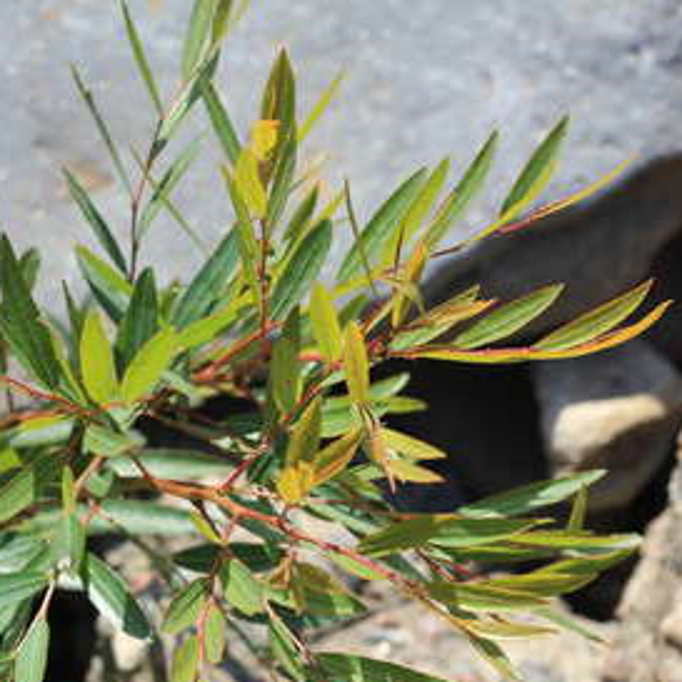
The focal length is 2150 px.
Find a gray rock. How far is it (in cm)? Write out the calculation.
Position in the image: (613, 418)
Endpoints: (593, 508), (650, 348)
Apparent span = sqrt((650 - 593)^2 + (508 - 348)^2) = 170 px
True span: about 5.7 cm
Distance from the camera = focal length * true span / apparent span = 2150 * 5.7 / 170 = 72.1 cm
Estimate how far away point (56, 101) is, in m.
0.73
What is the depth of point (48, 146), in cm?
72.2
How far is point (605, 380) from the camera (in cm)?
72.9
